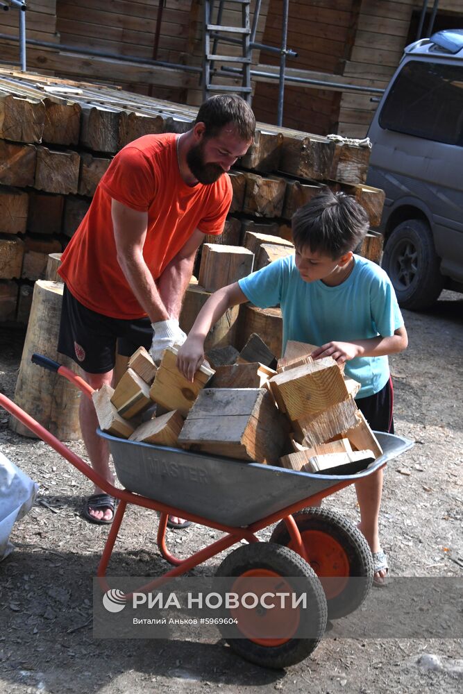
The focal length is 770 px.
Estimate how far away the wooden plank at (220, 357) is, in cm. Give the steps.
Edges: (207, 360), (238, 351)
Real size ≈ 11.8 cm
Apparent size = sqrt((238 - 207)^2 + (360 - 351)^2) = 32 px
Depth = focal length * real size / apparent size = 770 * 11.8 / 32 = 283.9 cm
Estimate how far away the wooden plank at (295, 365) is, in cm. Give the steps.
Edges: (277, 369), (312, 358)
Real size ≈ 11.9 cm
Apparent size = sqrt((312 - 277)^2 + (369 - 358)^2) = 37 px
Depth = focal length * real size / apparent size = 770 * 11.9 / 37 = 247.6 cm
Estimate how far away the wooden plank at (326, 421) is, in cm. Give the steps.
Edges: (300, 438), (357, 409)
Real size ≈ 19.9 cm
Apparent size = sqrt((357 - 300)^2 + (438 - 409)^2) = 64 px
Depth = focal length * real size / apparent size = 770 * 19.9 / 64 = 239.4 cm
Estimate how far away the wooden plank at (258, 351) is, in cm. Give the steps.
Edges: (242, 349), (276, 370)
Real size ≈ 14.4 cm
Apparent size = sqrt((276 - 242)^2 + (370 - 349)^2) = 40 px
Depth = focal length * real size / apparent size = 770 * 14.4 / 40 = 277.2 cm
